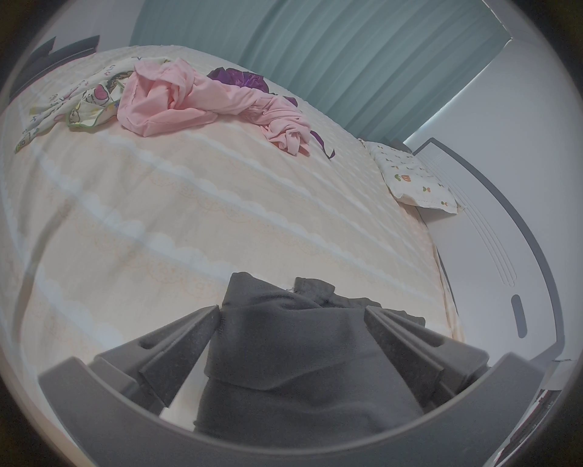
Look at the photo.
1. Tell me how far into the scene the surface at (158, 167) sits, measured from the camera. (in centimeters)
12.7 cm
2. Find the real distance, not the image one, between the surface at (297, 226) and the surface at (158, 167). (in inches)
6.7 in
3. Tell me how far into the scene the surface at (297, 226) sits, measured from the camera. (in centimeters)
19.1 cm
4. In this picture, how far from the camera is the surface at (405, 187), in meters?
0.579 m
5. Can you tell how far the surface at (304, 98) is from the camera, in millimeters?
1096 mm
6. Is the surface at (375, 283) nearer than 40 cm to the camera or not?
yes
